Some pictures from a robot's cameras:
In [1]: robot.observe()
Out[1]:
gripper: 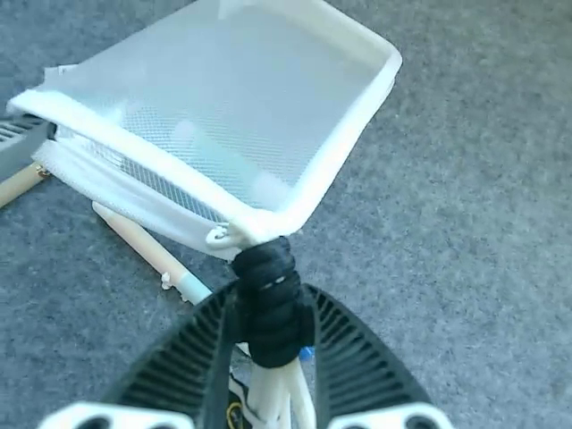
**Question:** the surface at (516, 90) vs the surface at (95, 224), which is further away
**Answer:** The surface at (516, 90).

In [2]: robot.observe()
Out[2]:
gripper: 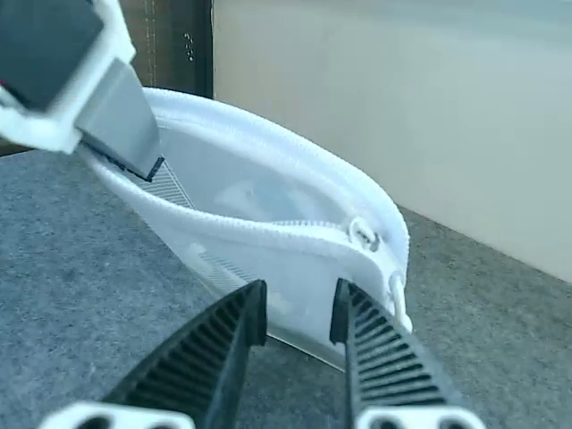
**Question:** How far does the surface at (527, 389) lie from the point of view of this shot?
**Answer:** Roughly 28.2cm.

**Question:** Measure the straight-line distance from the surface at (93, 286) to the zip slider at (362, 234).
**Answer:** Roughly 26.6cm.

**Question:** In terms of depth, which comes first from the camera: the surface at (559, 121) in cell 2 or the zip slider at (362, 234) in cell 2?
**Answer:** The zip slider at (362, 234) in cell 2.

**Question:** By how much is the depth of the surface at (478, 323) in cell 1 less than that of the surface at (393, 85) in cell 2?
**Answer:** 20.7cm.

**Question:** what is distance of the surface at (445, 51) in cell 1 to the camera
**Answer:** Roughly 30.7cm.

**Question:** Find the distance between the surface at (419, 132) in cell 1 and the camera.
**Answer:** Roughly 28.4cm.

